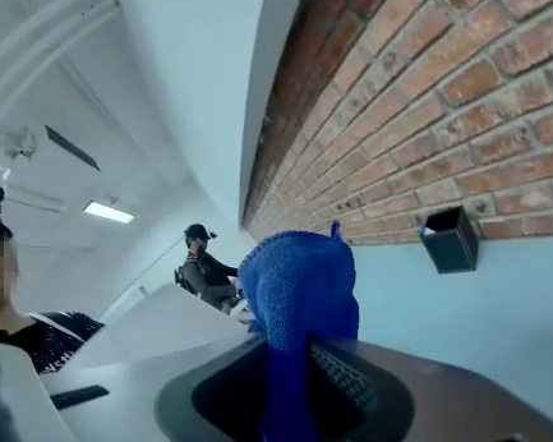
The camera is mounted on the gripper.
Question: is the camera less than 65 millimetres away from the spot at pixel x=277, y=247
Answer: No

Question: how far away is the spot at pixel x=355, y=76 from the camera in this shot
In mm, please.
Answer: Maybe 369 millimetres.

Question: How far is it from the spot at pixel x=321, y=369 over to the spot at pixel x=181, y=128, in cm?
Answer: About 183.4 centimetres.

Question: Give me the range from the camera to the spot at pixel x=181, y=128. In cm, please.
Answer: Roughly 148.4 centimetres from the viewpoint.

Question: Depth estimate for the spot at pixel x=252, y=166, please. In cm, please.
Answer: Maybe 117.7 centimetres.

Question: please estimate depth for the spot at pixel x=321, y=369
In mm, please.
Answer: 75 millimetres or so.

